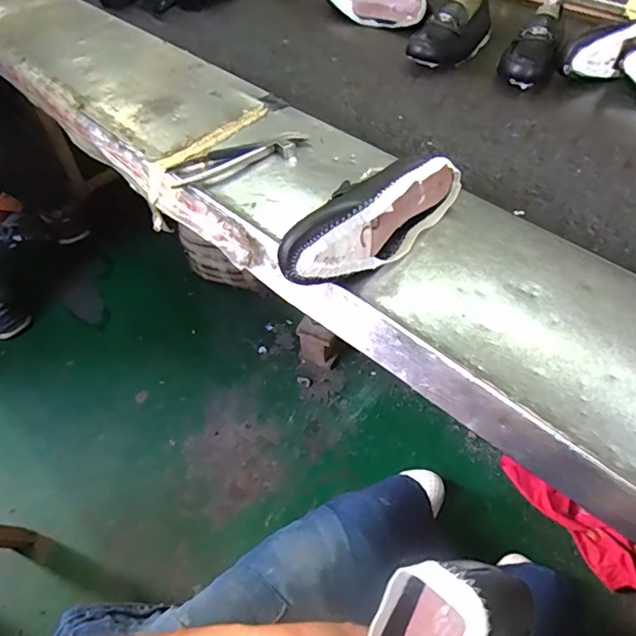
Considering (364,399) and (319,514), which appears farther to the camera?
(364,399)

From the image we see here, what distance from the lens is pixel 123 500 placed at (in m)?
1.087

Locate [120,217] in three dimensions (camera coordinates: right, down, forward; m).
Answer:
(-0.617, -0.314, 1.571)

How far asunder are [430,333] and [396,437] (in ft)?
2.388

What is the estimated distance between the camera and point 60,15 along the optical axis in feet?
3.313

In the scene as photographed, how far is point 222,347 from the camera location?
1.364 metres

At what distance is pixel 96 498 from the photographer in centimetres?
108.9

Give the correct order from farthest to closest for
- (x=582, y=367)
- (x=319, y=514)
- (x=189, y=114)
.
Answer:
(x=189, y=114)
(x=319, y=514)
(x=582, y=367)

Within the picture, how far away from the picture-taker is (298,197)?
2.063ft

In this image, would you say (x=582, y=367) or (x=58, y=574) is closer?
(x=582, y=367)

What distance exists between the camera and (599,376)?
1.490 ft

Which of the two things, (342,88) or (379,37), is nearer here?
(342,88)

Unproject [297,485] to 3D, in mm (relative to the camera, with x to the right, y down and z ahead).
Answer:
(-45, 368, 1103)

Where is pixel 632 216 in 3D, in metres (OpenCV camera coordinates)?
(0.402, -0.129, 0.643)

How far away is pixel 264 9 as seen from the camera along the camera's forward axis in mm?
1136

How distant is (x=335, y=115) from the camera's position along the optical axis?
0.808 m

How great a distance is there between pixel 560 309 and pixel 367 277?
0.194 m

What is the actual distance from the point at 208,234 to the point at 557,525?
0.908 meters

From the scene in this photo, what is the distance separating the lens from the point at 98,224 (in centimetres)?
156.6

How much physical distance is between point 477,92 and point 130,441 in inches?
40.55

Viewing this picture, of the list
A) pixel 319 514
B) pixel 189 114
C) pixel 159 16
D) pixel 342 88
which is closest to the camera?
pixel 319 514

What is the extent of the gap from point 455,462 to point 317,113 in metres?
0.776

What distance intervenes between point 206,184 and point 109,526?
78.9 cm
